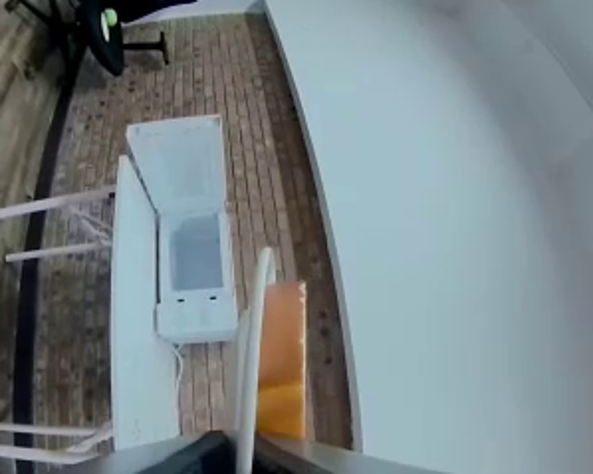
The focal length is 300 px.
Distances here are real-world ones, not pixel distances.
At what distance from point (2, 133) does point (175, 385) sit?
53.95 inches

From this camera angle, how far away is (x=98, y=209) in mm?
1093

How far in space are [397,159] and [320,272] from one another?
67.1cm

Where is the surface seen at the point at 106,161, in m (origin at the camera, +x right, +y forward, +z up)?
(-0.952, 1.335, 0.421)

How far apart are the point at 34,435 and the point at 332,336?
1303mm

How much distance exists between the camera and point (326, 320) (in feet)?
3.968

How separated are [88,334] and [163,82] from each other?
151.8cm

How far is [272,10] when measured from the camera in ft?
6.215

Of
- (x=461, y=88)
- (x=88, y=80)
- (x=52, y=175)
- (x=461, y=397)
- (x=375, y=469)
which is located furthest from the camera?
(x=461, y=88)

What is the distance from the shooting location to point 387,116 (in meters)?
1.584

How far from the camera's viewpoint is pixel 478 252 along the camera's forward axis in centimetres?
133.3

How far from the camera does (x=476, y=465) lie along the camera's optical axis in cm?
95.2

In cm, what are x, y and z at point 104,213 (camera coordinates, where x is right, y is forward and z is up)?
(-79.2, 109.0, 12.2)

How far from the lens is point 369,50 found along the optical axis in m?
1.842

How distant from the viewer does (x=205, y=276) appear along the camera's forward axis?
3.061ft

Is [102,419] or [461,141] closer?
[102,419]

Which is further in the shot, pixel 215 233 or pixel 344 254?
pixel 344 254

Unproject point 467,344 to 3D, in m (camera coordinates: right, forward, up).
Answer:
(0.713, 1.145, -0.410)

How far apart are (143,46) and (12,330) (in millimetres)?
1808

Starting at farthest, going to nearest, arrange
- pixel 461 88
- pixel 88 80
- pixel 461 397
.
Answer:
pixel 461 88 > pixel 88 80 > pixel 461 397

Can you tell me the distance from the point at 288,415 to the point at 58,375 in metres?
1.301

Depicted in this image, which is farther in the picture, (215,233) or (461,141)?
(461,141)

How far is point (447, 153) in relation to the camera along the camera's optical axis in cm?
155.2
